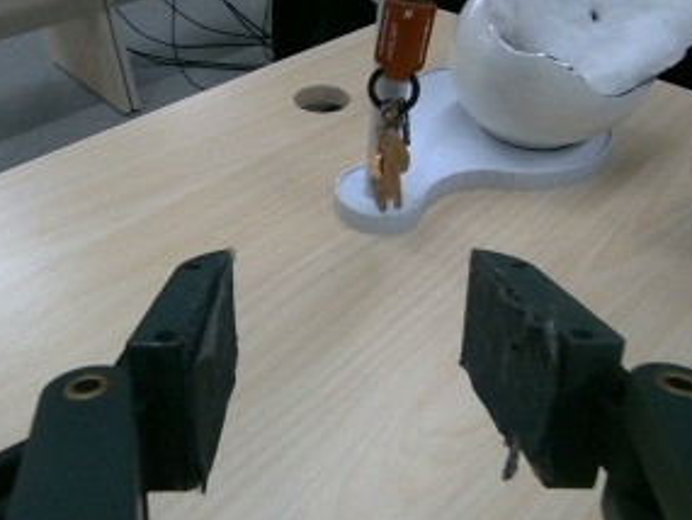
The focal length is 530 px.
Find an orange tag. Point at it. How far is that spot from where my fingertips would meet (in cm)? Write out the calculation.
Where the fingertips would meet: pixel (355, 287), depth ≈ 11.4 cm
Orange tag: pixel (406, 27), depth ≈ 24.8 cm
Forward = object depth - fingertip depth = 24.8 - 11.4 = 13.4 cm
Right of the fingertips ≈ 3.6 cm
Down from the fingertips ≈ -11.4 cm
Straight-line distance = sqrt(forward^2 + right^2 + down^2) = sqrt(13.4^2 + 3.6^2 + (-11.4)^2) = 18.0 cm
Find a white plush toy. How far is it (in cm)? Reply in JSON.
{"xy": [608, 15], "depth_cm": 32.9}
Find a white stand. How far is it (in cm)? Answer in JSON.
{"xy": [462, 161], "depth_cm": 36.4}
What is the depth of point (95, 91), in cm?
178.3
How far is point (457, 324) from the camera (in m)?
0.283
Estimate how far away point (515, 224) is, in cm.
34.0
